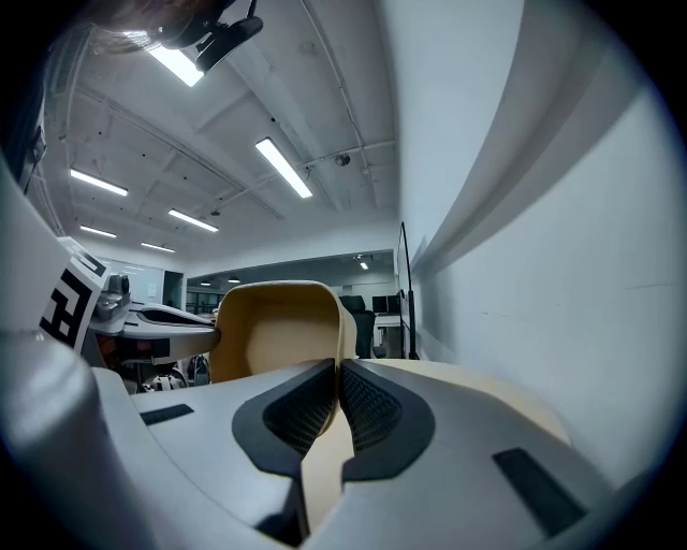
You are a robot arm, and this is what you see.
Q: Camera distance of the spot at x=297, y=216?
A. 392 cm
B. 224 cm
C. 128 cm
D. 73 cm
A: A
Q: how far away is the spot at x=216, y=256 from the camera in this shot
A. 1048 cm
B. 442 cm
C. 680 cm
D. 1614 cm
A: B
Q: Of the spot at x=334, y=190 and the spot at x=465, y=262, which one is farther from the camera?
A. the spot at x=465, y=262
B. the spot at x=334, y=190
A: B
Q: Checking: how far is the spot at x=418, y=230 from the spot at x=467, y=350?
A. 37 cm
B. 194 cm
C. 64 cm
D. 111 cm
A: D
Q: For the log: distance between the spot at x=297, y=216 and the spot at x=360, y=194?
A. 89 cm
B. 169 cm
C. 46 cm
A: B
